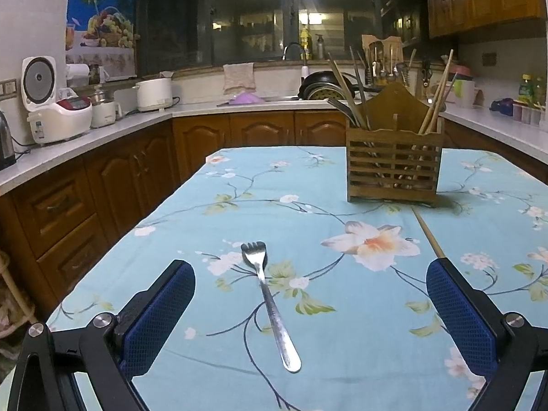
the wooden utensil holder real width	5.6 in
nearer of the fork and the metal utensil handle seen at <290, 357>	the metal utensil handle
